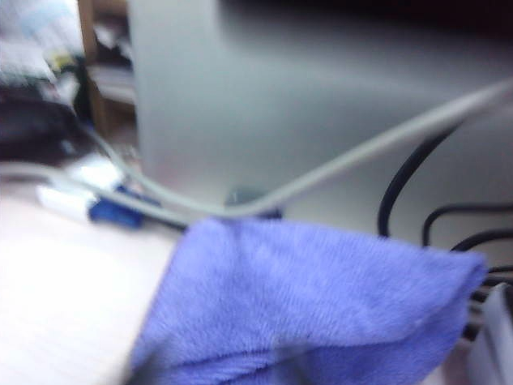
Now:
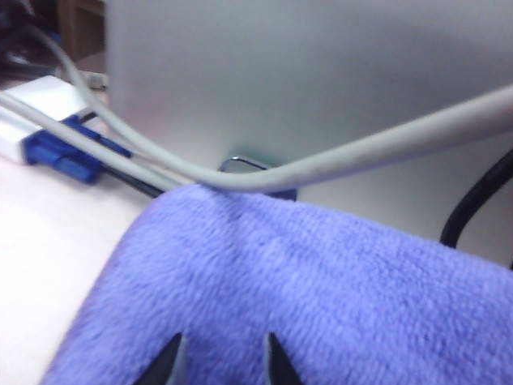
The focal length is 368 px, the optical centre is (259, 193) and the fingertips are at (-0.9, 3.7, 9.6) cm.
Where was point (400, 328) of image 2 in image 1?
[343, 284]
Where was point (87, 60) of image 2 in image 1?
[115, 137]
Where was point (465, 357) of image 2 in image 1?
[380, 294]
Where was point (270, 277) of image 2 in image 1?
[262, 265]
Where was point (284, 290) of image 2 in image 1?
[271, 272]
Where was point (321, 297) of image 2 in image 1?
[293, 273]
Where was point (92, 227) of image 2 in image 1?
[144, 257]
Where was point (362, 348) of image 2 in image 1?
[319, 298]
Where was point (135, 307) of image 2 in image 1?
[188, 292]
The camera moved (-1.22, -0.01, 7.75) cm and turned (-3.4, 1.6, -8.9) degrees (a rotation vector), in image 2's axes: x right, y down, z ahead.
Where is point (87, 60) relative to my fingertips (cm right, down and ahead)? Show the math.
In image 1: (115, 137)
Lens distortion: small
Corrected for the turn = (115, 137) rotated by (3.4, -1.6, 8.9) degrees = (114, 91)
Parallax in y = 91 - 60 = 31 px
Pixels from centre = 91 - 193 = -102 px
Depth = (focal length * move down - pixels from centre * move ahead) / parallax = (368 * (-0.01) - (-102) * 7.75) / 31 = (-3.68 - (-790.5)) / 31 = 786.82 / 31 = 25.4 cm
Right of the camera = (x - centre x) * depth / focal length = (87 - 259) * 25.4 / 368 = -11.9 cm
Down from the camera = (y - centre y) * depth / focal length = (60 - 193) * 25.4 / 368 = -9.2 cm
Offset = (right, down, depth) - fingertips = (-11.9, -9.2, 25.4) - (-0.9, 3.7, 9.6) = (-11.0, -12.9, 15.8) cm
Would the fingertips close on that exact spot? no
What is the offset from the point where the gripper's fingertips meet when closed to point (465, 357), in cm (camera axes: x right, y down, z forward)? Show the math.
In image 1: (380, 294)
Lens distortion: small
Corrected for the turn = (380, 294) rotated by (3.4, -1.6, 8.9) degrees = (352, 286)
Parallax in x = 352 - 465 = -113 px
Pixels from centre = 352 - 259 = 93 px
Depth = (focal length * move right - pixels from centre * move ahead) / parallax = (368 * (-1.22) - 93 * 7.75) / (-113) = (-448.96 - 720.75) / (-113) = -1169.71 / (-113) = 10.4 cm
Right of the camera = (x - centre x) * depth / focal length = (465 - 259) * 10.4 / 368 = 5.8 cm
Down from the camera = (y - centre y) * depth / focal length = (357 - 193) * 10.4 / 368 = 4.6 cm
Offset = (right, down, depth) - fingertips = (5.8, 4.6, 10.4) - (-0.9, 3.7, 9.6) = (6.7, 0.9, 0.8) cm
Would the fingertips close on that exact spot? no
